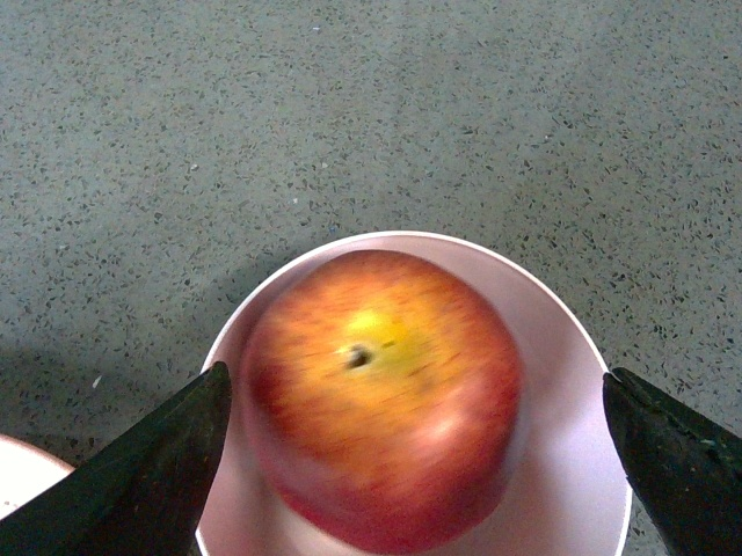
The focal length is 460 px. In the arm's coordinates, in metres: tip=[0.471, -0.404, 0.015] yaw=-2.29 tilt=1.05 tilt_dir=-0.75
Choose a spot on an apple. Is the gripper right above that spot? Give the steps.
Apple: at (379, 379)
Where the gripper would land: (410, 381)
Offset right in the picture ≈ -0.008 m
Offset up in the picture ≈ -0.002 m
Picture right, in the arm's axes = (cos(yaw), sin(yaw)) = (cos(-2.29), sin(-2.29)) = (-0.659, -0.752)
Picture up, in the arm's axes = (-sin(yaw), cos(yaw)) = (0.752, -0.659)
Move = offset right × picture right + offset up × picture up = -0.008 × (-0.659, -0.752) + (-0.002) × (0.752, -0.659) = (0.004, 0.007) m
Target = tip + move = (0.471, -0.404) + (0.004, 0.007) = (0.475, -0.397) m
Length of the move = √(0.004² + 0.007²) = 0.008 m
Lined up (within 0.02 m)? 0.008 < 0.02, so yes
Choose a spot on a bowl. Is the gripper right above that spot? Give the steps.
Bowl: at (558, 498)
Where the gripper would land: (410, 381)
Offset right in the picture ≈ 0.040 m
Offset up in the picture ≈ -0.021 m
Picture right, in the arm's axes = (cos(yaw), sin(yaw)) = (cos(-2.29), sin(-2.29)) = (-0.659, -0.752)
Picture up, in the arm's axes = (-sin(yaw), cos(yaw)) = (0.752, -0.659)
Move = offset right × picture right + offset up × picture up = 0.040 × (-0.659, -0.752) + (-0.021) × (0.752, -0.659) = (-0.042, -0.016) m
Target = tip + move = (0.471, -0.404) + (-0.042, -0.016) = (0.429, -0.420) m
Length of the move = √((-0.042)² + (-0.016)²) = 0.045 m
Lined up (within 0.02 m)? 0.045 ≥ 0.02, so no
